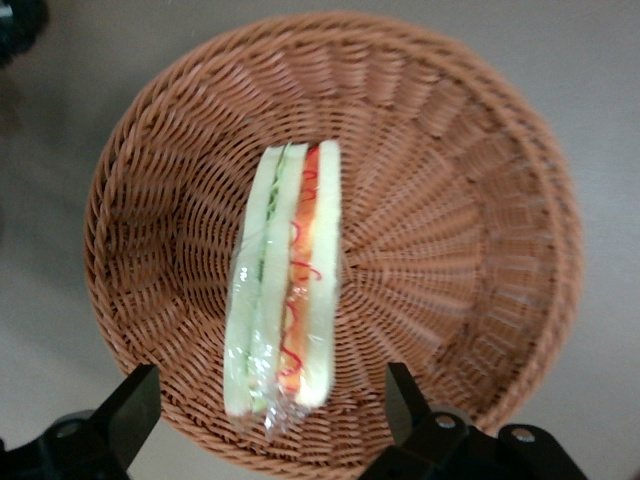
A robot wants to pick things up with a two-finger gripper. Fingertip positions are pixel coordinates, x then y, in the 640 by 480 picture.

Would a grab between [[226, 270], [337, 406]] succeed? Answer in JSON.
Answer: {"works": false, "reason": "slips"}

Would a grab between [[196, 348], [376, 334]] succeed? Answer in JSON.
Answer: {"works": true}

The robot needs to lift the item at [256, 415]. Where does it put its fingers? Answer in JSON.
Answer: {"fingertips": [[214, 326], [350, 315]]}

